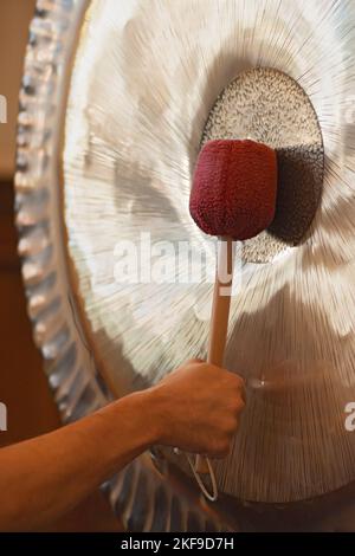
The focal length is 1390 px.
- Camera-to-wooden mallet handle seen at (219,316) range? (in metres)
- 1.6 m
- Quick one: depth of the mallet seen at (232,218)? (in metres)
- 1.5 m
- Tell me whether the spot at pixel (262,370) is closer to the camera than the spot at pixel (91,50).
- Yes
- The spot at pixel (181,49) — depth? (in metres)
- 1.7 m
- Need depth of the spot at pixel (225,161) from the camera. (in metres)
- 1.5 m
